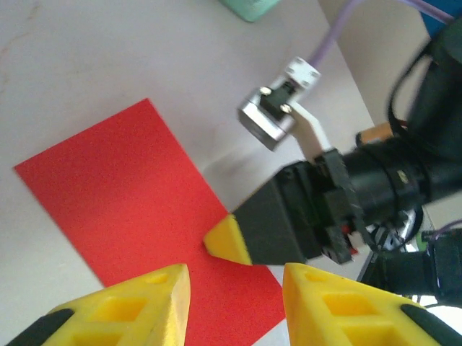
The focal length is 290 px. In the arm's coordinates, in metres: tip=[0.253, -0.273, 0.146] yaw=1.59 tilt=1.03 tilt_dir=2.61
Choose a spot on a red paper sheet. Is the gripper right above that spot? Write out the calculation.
Red paper sheet: pixel (120, 187)
Going straight down, the gripper lands at: (106, 281)
Gap right in the image ≈ 0.000 m
Gap up in the image ≈ 0.065 m
Image right, in the arm's axes = (cos(yaw), sin(yaw)) = (cos(1.59), sin(1.59)) = (-0.019, 1.000)
Image up, in the arm's axes = (-sin(yaw), cos(yaw)) = (-1.000, -0.019)
Move = gap right × image right + gap up × image up = 0.000 × (-0.019, 1.000) + 0.065 × (-1.000, -0.019) = (-0.065, -0.001) m
Goal = tip + move = (0.253, -0.273) + (-0.065, -0.001) = (0.188, -0.274) m
Length of the move = √((-0.065)² + (-0.001)²) = 0.065 m
Lined up (within 0.02 m)? 0.065 ≥ 0.02, so no
